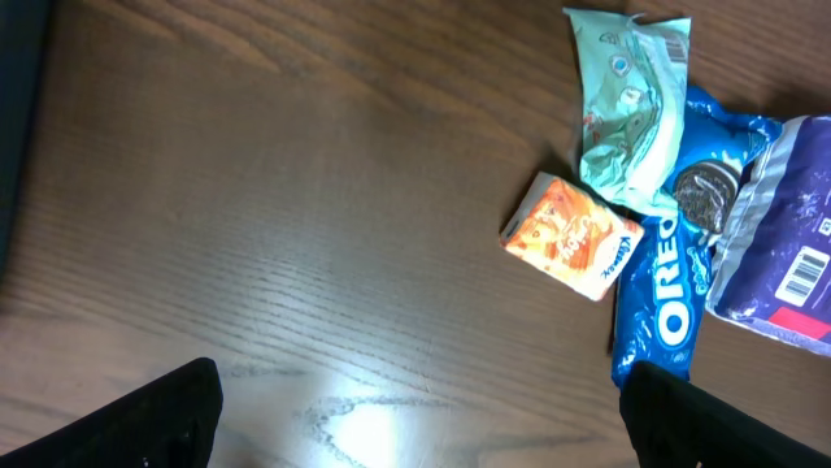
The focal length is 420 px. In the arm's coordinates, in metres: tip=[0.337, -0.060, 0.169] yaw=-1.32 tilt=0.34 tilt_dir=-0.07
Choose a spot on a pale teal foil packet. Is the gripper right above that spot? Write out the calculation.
Pale teal foil packet: pixel (632, 53)
Where the gripper would land: (386, 249)
Offset right in the picture: about 0.130 m
Offset up in the picture: about 0.113 m
Picture right, in the arm's axes = (cos(yaw), sin(yaw)) = (cos(-1.32), sin(-1.32)) = (0.248, -0.969)
Picture up, in the arm's axes = (-sin(yaw), cos(yaw)) = (0.969, 0.248)
Move = offset right * picture right + offset up * picture up = 0.130 * (0.248, -0.969) + 0.113 * (0.969, 0.248) = (0.142, -0.098) m
Target = tip + move = (0.337, -0.060) + (0.142, -0.098) = (0.479, -0.158) m
Distance to move = sqrt(0.142^2 + (-0.098)^2) = 0.173 m
Lined up (within 0.02 m)? 0.173 >= 0.02, so no
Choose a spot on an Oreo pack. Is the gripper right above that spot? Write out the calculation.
Oreo pack: pixel (665, 274)
Where the gripper would land: (386, 249)
Offset right in the picture: about 0.174 m
Offset up in the picture: about -0.013 m
Picture right, in the arm's axes = (cos(yaw), sin(yaw)) = (cos(-1.32), sin(-1.32)) = (0.248, -0.969)
Picture up, in the arm's axes = (-sin(yaw), cos(yaw)) = (0.969, 0.248)
Move = offset right * picture right + offset up * picture up = 0.174 * (0.248, -0.969) + (-0.013) * (0.969, 0.248) = (0.031, -0.172) m
Target = tip + move = (0.337, -0.060) + (0.031, -0.172) = (0.368, -0.232) m
Distance to move = sqrt(0.031^2 + (-0.172)^2) = 0.175 m
Lined up (within 0.02 m)? 0.175 >= 0.02, so no
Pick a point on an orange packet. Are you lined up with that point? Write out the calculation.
Orange packet: pixel (566, 234)
Where the gripper would land: (386, 249)
Offset right in the picture: about 0.106 m
Offset up in the picture: about 0.013 m
Picture right, in the arm's axes = (cos(yaw), sin(yaw)) = (cos(-1.32), sin(-1.32)) = (0.248, -0.969)
Picture up, in the arm's axes = (-sin(yaw), cos(yaw)) = (0.969, 0.248)
Move = offset right * picture right + offset up * picture up = 0.106 * (0.248, -0.969) + 0.013 * (0.969, 0.248) = (0.039, -0.099) m
Target = tip + move = (0.337, -0.060) + (0.039, -0.099) = (0.376, -0.159) m
Distance to move = sqrt(0.039^2 + (-0.099)^2) = 0.106 m
Lined up (within 0.02 m)? 0.106 >= 0.02, so no
